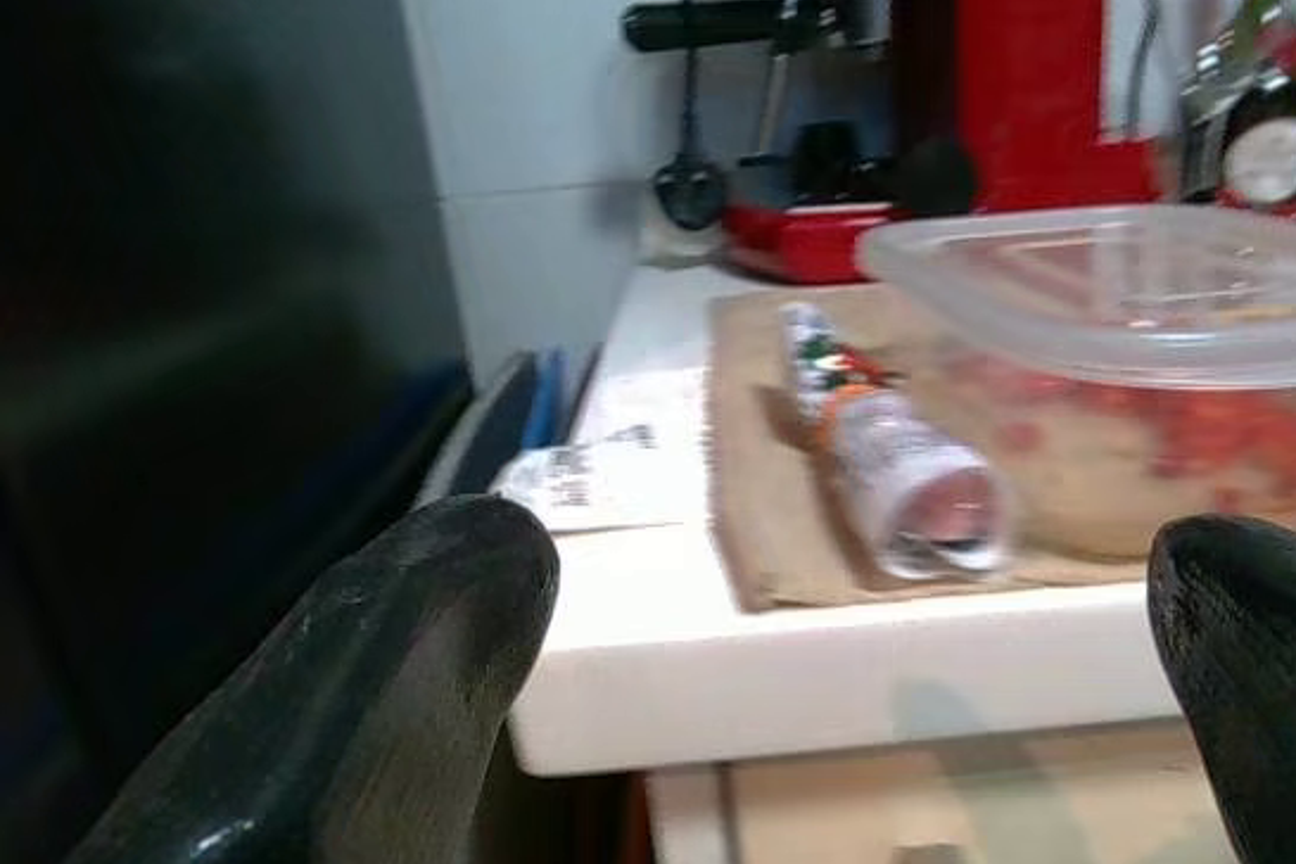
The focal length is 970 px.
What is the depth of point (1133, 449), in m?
0.239
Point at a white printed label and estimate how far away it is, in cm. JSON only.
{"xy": [1268, 164], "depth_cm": 65.1}
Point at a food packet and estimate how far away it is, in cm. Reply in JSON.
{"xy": [926, 504], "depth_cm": 22.7}
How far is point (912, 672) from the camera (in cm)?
23.0
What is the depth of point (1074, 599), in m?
0.228
